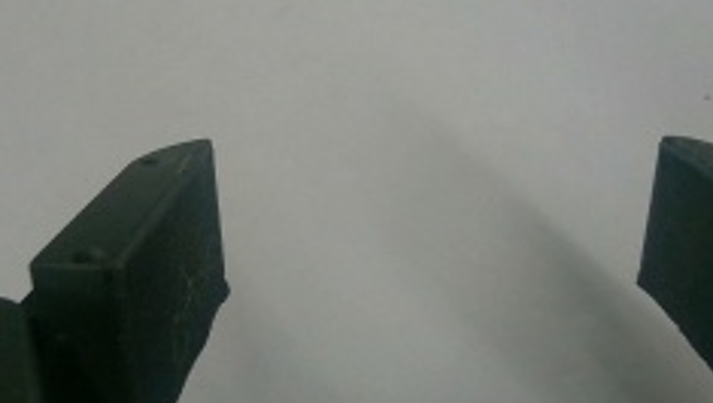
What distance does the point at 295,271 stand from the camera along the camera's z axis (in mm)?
154

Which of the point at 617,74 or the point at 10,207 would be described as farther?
the point at 10,207

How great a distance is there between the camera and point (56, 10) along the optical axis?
0.218 meters

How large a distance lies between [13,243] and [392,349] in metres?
0.113

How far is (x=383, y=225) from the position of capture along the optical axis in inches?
5.94

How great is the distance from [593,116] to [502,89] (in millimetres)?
22

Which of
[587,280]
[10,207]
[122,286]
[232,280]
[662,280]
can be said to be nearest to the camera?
[122,286]

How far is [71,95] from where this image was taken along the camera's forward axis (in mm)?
200

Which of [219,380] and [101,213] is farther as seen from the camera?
[219,380]

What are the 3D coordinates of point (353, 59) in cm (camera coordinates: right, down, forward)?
(-0.1, -3.7, 17.2)

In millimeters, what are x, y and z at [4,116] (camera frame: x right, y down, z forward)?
(-107, -26, 206)

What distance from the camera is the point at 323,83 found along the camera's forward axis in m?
0.172

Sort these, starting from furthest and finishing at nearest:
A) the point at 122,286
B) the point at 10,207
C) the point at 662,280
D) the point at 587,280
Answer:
the point at 10,207 → the point at 587,280 → the point at 662,280 → the point at 122,286

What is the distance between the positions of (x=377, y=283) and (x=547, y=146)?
0.159 feet

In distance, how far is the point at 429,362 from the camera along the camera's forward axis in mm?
136

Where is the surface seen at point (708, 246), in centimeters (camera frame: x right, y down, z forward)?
(4.7, 0.6, 8.6)

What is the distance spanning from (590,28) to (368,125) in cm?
5.7

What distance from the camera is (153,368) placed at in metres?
0.080

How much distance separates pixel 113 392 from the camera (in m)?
0.075

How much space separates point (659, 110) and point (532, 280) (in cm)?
4.7

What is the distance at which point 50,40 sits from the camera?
0.697 ft

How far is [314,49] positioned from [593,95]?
0.073 meters

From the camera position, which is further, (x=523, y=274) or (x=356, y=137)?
(x=356, y=137)
